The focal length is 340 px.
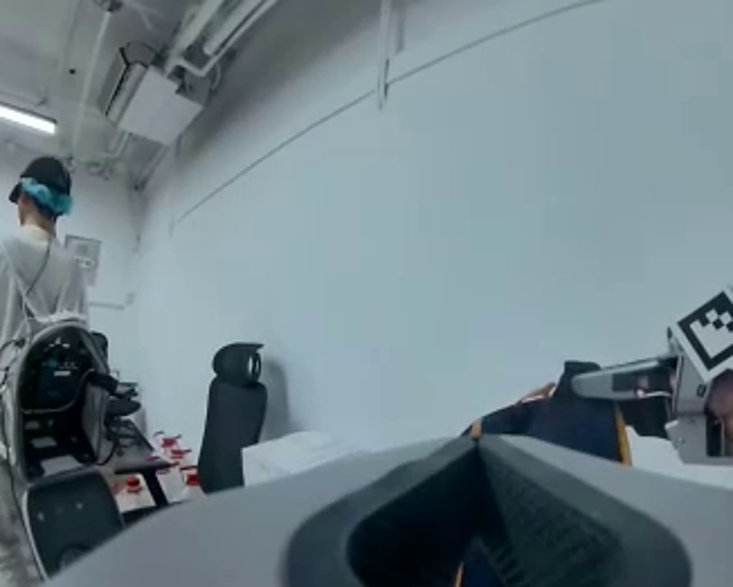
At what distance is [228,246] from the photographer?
200.2cm

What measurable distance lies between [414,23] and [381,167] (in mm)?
683

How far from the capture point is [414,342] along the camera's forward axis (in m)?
0.974

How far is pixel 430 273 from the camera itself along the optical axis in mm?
958

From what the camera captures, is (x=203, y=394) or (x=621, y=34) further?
(x=203, y=394)

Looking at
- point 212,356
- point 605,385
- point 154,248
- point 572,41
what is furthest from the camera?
point 154,248

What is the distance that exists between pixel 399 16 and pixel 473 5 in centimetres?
40.5

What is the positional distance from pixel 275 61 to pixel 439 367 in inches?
86.93

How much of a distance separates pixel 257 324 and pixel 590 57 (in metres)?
1.666

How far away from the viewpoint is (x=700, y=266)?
18.32 inches

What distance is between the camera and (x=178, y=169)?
319.1cm

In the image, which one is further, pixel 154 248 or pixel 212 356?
pixel 154 248

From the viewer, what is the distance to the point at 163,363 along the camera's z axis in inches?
111.42

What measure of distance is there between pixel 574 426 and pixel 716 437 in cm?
14.3

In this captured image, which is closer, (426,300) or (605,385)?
(605,385)

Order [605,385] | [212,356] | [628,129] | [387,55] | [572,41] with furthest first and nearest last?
[212,356] → [387,55] → [572,41] → [628,129] → [605,385]

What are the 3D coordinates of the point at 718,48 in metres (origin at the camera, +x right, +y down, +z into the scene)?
(0.796, -0.606, 0.404)

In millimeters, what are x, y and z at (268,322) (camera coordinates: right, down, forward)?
(-439, 131, 1568)

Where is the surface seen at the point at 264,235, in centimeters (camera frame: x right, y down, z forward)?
(-50.5, -27.9, 169.5)

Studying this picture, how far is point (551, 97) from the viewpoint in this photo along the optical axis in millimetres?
727

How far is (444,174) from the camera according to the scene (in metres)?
0.959

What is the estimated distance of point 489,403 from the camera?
2.595 ft

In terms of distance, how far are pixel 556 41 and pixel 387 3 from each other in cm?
88.7
